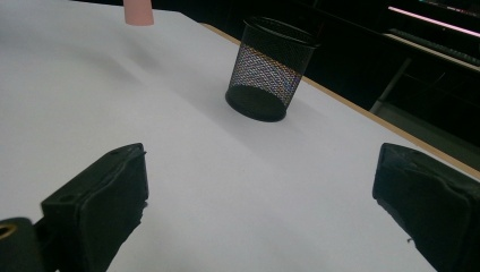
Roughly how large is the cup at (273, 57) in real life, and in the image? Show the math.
True span ~ 12.9 cm
Endpoints: (256, 119), (284, 22)
Span in the image = sqrt((284 - 256)**2 + (119 - 22)**2) = 101 px
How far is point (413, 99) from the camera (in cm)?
146.3
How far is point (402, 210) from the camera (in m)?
0.073
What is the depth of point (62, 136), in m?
0.187
